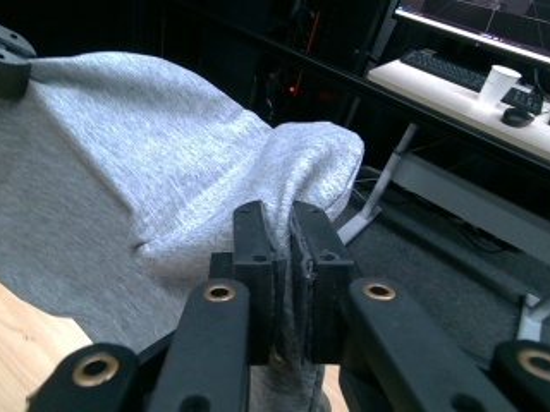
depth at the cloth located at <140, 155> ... 7 inches
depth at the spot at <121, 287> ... 7 inches
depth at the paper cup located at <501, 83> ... 42 inches
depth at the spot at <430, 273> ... 64 inches
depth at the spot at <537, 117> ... 45 inches
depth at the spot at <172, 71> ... 8 inches
